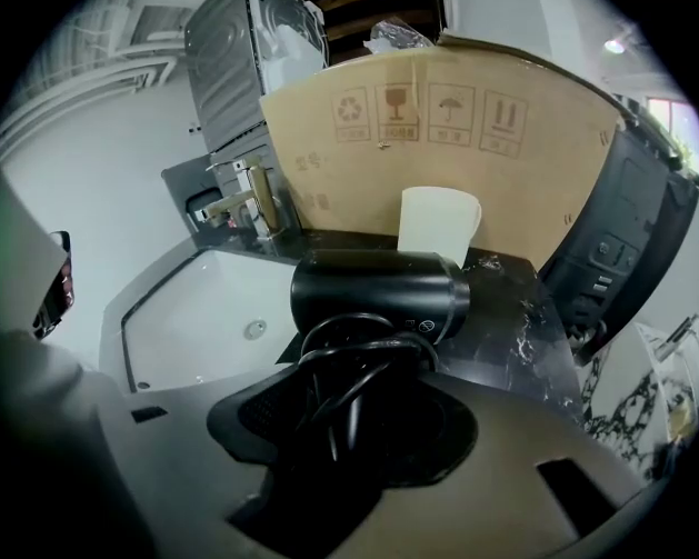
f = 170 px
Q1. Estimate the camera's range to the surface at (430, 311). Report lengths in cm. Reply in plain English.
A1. The surface at (430, 311) is at a depth of 9.2 centimetres.

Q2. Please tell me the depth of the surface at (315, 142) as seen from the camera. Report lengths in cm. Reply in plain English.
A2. Measured from the camera, the surface at (315, 142) is 21.4 centimetres away.

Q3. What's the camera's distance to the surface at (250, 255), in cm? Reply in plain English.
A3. The range from the camera to the surface at (250, 255) is 31.6 centimetres.

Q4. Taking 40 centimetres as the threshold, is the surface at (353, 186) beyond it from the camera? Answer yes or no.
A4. No.

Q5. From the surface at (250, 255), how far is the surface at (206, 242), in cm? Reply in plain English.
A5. From the surface at (250, 255) to the surface at (206, 242) it is 27.2 centimetres.

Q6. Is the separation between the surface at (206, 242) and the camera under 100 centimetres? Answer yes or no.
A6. Yes.

